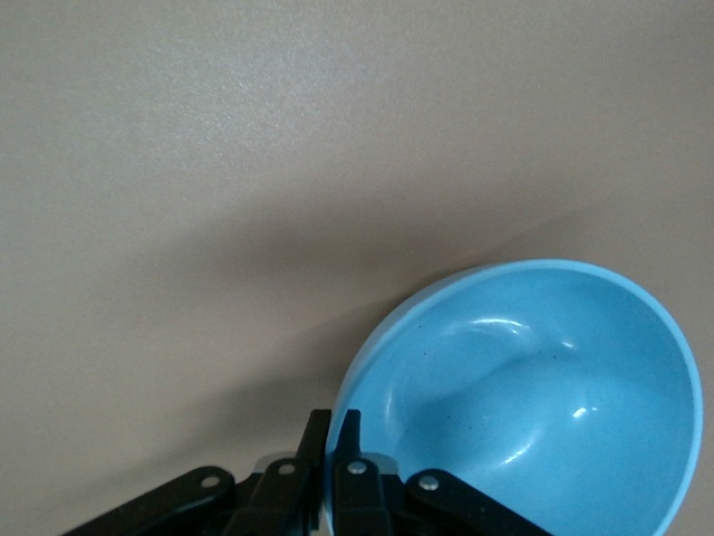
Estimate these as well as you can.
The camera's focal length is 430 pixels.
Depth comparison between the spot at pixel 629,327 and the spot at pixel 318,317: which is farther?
The spot at pixel 318,317
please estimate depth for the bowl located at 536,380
17.0 cm
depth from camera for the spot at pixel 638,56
16.7 cm
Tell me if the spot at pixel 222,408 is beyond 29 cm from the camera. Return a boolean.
False
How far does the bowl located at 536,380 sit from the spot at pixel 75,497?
19.9 cm
